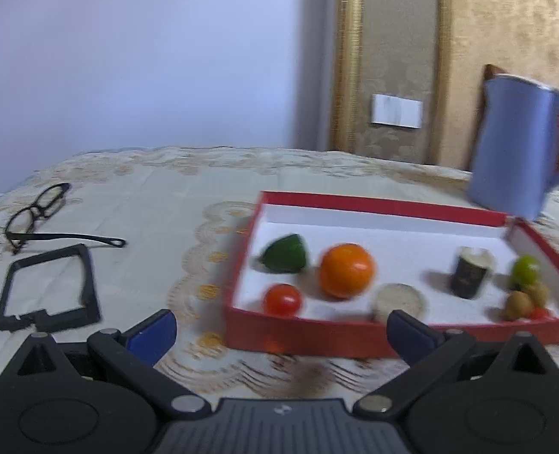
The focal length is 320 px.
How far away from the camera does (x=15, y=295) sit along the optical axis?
0.198 meters

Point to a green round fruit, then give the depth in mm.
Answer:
(526, 269), 227 mm

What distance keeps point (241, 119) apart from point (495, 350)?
925 mm

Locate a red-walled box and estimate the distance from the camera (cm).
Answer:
(304, 341), 17.2 cm

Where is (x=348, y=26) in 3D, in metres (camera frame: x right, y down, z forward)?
(0.191, -0.560, 0.750)

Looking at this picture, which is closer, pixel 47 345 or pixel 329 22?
pixel 47 345

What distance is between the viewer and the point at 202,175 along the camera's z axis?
48.3cm

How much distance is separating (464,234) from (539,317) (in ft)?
0.551

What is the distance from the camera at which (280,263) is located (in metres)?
0.250

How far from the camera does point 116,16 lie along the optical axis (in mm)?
697

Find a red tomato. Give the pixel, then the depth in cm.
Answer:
(283,300), 19.5 cm

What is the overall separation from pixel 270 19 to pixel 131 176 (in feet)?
2.142

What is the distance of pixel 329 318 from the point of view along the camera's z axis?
0.210 m

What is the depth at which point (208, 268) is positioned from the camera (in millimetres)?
261

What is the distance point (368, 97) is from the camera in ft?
2.834

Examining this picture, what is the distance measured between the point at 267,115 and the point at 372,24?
1.404 ft

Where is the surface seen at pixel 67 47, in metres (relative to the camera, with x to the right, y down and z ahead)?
(-0.640, -0.547, 0.692)

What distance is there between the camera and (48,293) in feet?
0.683

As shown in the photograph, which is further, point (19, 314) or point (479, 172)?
point (479, 172)

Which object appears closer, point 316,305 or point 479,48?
point 316,305

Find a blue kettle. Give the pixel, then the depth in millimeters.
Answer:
[521, 148], 380 millimeters
